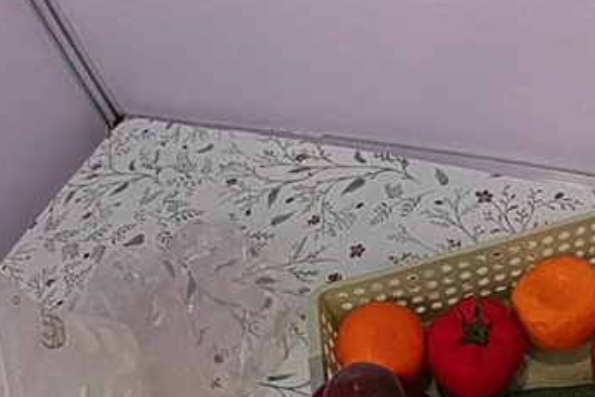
How wide should I open the fingers to get around the red fruit at (475,344)? Use a full sentence.
In reality, the red fruit at (475,344) is 7.6 centimeters wide.
i need the depth for the red fruit at (475,344)
Use a full sentence.
The range from the camera to the red fruit at (475,344) is 42.1 centimeters.
How far off is the red fruit at (475,344) from the orange at (559,301)? Use a full sentence.
The red fruit at (475,344) lies at a distance from the orange at (559,301) of about 7.9 centimeters.
